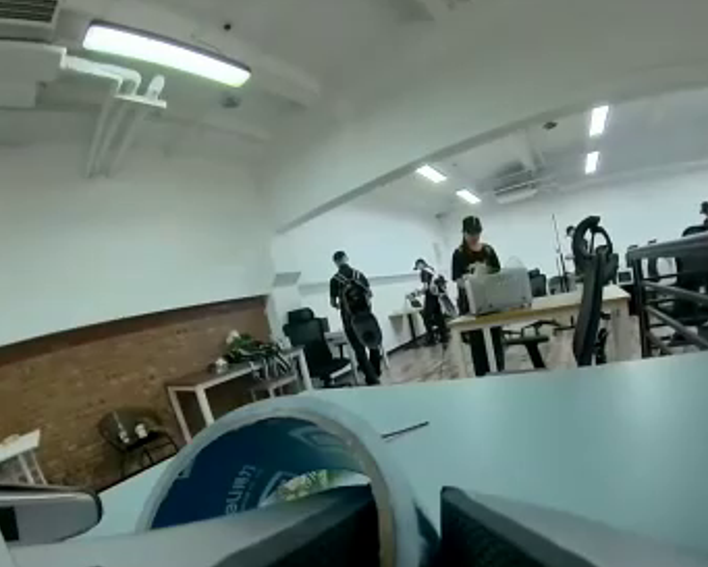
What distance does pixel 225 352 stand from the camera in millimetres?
3288

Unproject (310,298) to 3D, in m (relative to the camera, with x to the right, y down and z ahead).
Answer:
(-0.603, 0.193, 4.391)

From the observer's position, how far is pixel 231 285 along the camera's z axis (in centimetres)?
342.3

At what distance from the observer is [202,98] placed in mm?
2776

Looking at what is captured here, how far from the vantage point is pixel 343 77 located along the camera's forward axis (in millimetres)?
3054

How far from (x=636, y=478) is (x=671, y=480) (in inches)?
1.49

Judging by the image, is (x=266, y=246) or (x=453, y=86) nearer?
(x=453, y=86)

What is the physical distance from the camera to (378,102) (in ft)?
9.26

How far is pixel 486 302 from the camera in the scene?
6.456ft

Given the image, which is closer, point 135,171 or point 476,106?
point 476,106

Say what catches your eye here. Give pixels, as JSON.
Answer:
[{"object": "ring", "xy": [291, 462]}]

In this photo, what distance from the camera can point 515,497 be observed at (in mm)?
255

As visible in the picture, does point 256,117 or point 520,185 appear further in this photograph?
point 520,185

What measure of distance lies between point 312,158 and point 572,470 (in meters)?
3.55

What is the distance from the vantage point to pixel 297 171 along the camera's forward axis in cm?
352.4

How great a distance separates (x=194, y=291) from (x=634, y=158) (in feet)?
22.43

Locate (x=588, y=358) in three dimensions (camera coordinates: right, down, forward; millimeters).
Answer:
(811, 239, 885)

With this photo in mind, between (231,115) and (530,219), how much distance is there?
5.03m
